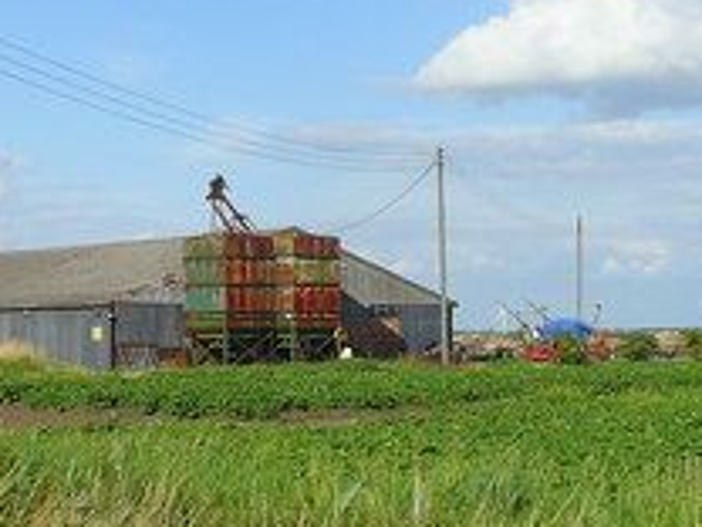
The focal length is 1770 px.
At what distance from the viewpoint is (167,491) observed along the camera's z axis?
12912 millimetres

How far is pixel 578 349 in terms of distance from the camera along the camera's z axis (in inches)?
3062

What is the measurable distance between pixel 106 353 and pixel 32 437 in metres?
47.4

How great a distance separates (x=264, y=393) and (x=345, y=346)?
116 feet

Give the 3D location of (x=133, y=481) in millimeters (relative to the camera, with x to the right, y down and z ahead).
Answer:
(-1911, 1912, 15435)

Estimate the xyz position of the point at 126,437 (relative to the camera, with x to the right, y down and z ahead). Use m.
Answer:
(-2.83, 2.19, 22.16)

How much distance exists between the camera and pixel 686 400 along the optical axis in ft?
119

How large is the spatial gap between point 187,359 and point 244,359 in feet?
8.58

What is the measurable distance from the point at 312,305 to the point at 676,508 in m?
59.5

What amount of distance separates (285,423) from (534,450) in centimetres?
1235

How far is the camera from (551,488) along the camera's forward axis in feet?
52.1

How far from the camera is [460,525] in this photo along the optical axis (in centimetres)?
1261

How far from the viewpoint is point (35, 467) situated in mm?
16790

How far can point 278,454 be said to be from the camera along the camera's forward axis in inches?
867

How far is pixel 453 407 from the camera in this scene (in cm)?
3985

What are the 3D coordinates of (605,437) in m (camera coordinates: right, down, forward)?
(3.59, 2.47, 25.59)

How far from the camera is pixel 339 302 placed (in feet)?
244
